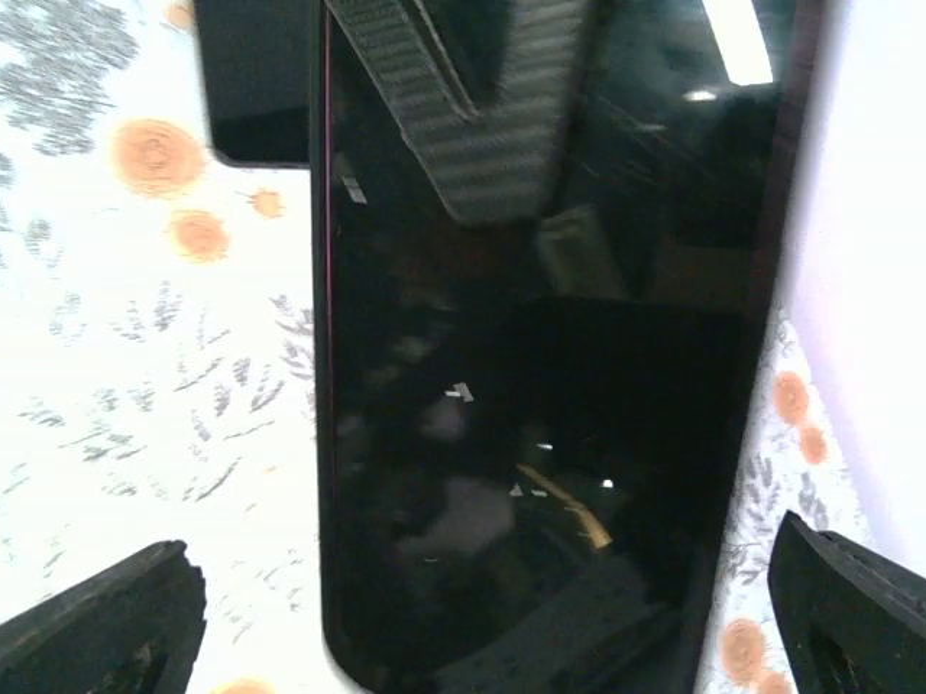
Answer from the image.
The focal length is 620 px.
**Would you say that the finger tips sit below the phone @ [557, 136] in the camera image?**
Yes.

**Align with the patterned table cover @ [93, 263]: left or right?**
The patterned table cover @ [93, 263]? left.

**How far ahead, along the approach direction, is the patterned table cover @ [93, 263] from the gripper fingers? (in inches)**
7.4 inches.

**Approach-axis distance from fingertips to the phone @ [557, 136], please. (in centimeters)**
Approximately 1.6 centimeters.

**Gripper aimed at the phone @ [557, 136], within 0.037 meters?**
no

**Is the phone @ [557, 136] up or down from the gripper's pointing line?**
Move up.

